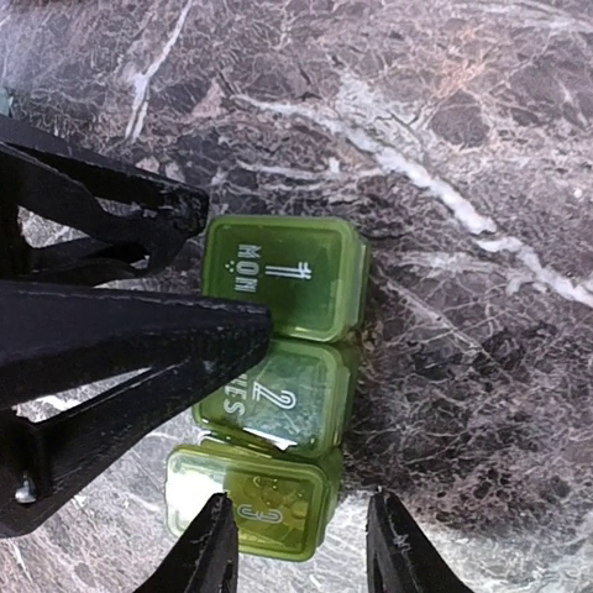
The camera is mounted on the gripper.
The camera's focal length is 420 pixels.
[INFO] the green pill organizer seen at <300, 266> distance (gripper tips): 5.9 cm.
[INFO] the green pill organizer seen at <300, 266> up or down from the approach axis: Up.
